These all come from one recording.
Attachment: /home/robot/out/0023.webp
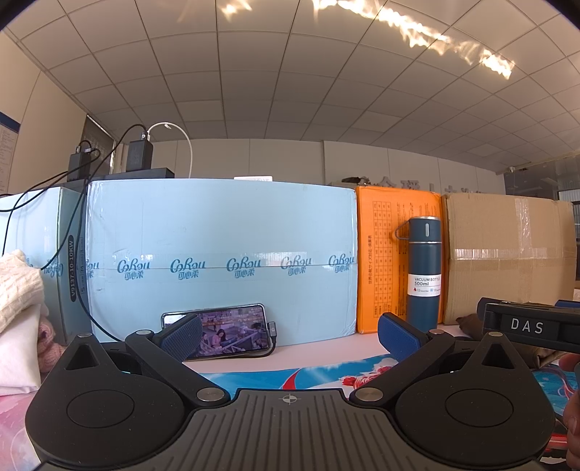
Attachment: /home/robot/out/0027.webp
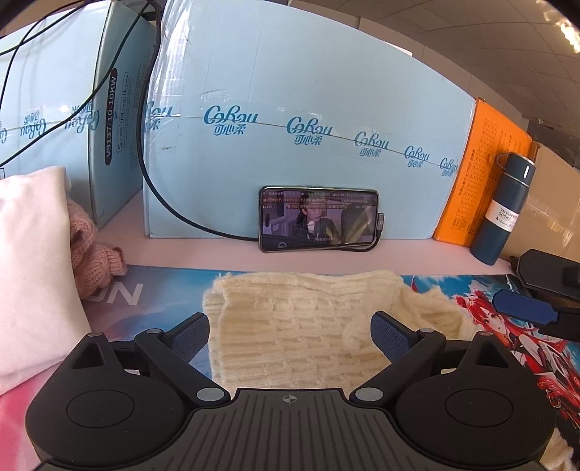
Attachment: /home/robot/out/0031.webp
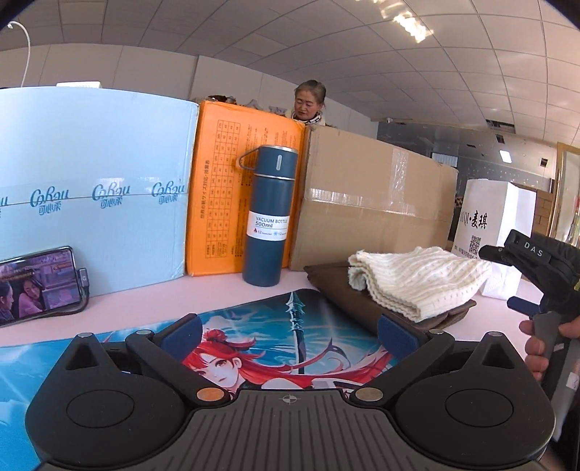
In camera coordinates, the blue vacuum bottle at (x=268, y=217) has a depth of 16.1 inches.
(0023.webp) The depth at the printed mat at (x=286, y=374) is 13.0 inches.
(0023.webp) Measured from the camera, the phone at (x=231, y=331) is 15.6 inches away.
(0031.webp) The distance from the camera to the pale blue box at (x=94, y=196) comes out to 10.7 inches.
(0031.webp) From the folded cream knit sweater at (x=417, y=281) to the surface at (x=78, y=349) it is 16.5 inches.
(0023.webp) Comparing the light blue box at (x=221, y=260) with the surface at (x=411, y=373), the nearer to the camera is the surface at (x=411, y=373).
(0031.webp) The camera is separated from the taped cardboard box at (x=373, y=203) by 20.7 inches.
